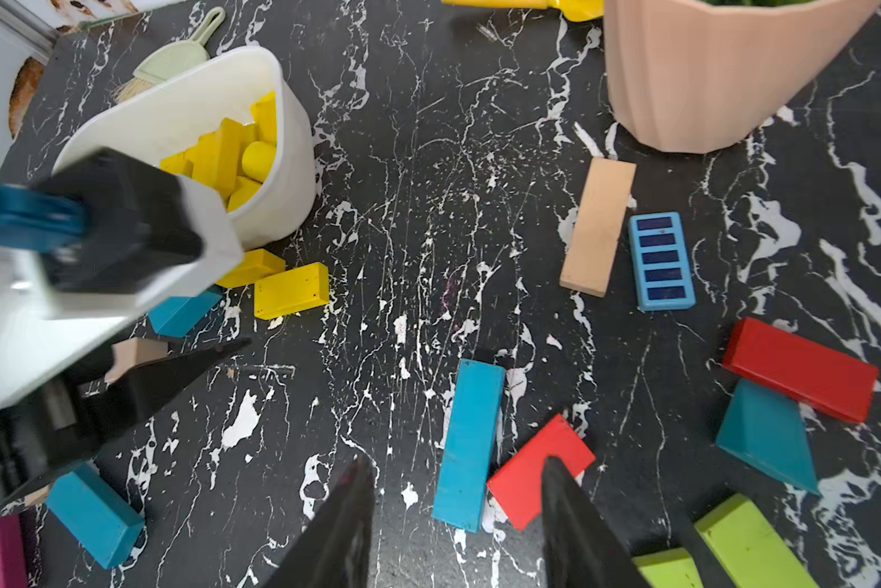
distance from fingertips to the red block at (780,360): 20.7 cm
L/R offset to the white bin at (156,125): left: 29.7 cm
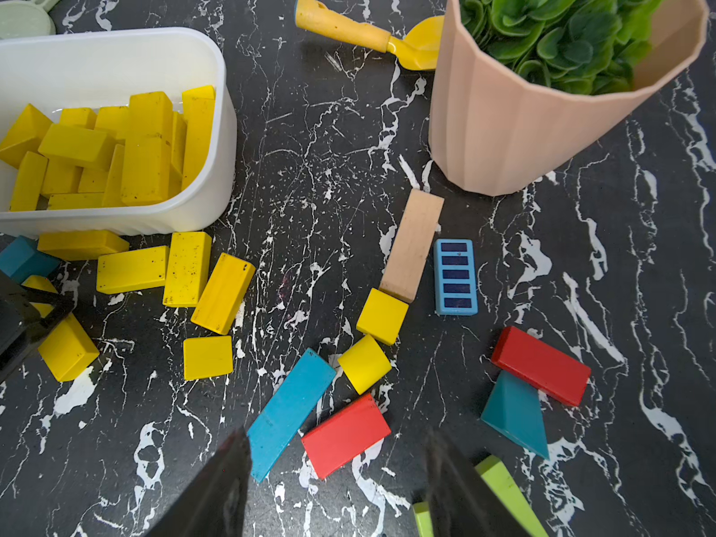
distance from fingertips to the yellow scoop: 34.9 cm
L/R offset to the short yellow block at (233,273): left: 9.1 cm
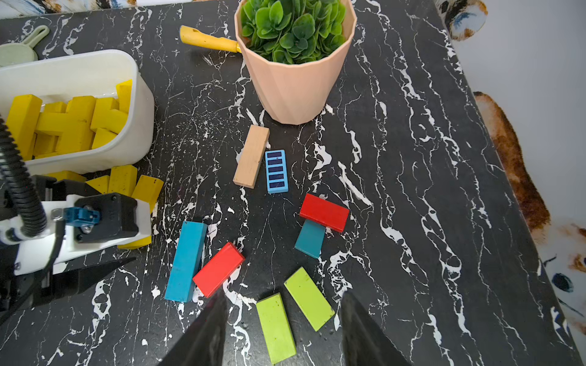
distance from fingertips to the small blue block at (192,237): 21.2 cm
L/R offset to the short yellow block at (123,176): left: 23.8 cm
